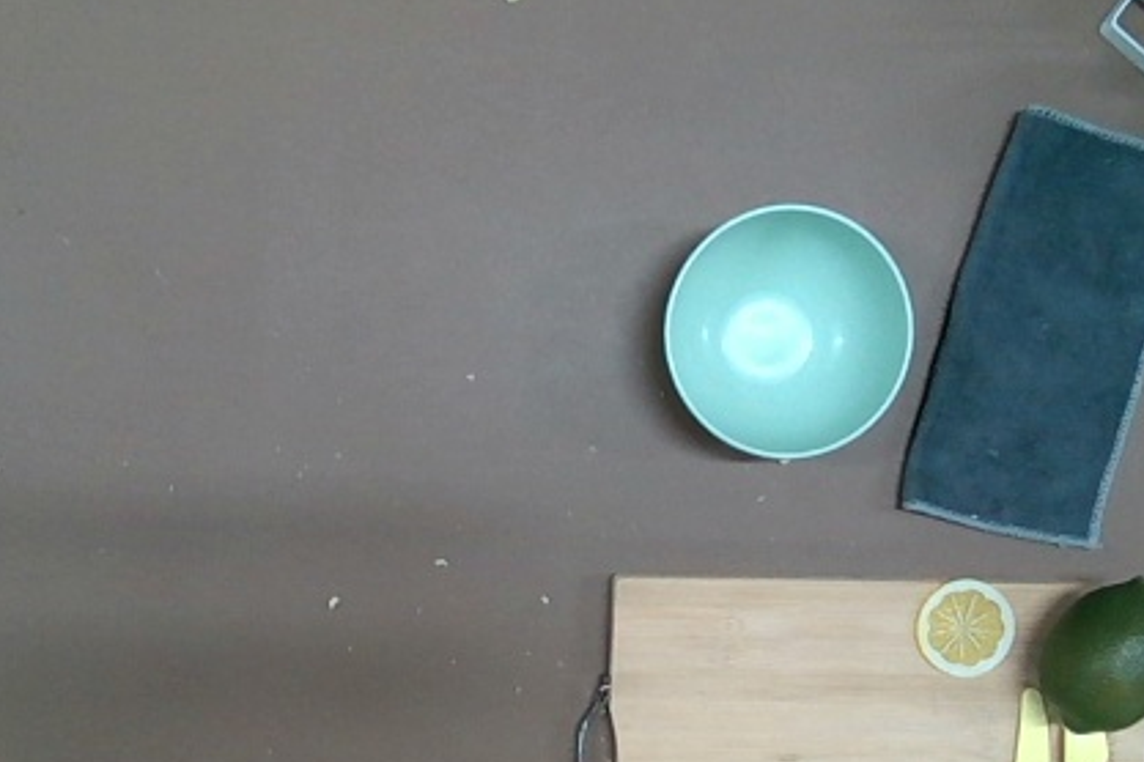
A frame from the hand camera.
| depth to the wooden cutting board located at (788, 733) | 24.6 in |
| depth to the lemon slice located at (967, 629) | 24.5 in |
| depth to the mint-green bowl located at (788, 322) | 23.7 in |
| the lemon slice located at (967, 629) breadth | 2.3 in |
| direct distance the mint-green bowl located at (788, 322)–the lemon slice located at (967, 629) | 8.2 in |
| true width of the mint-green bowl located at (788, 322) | 5.2 in |
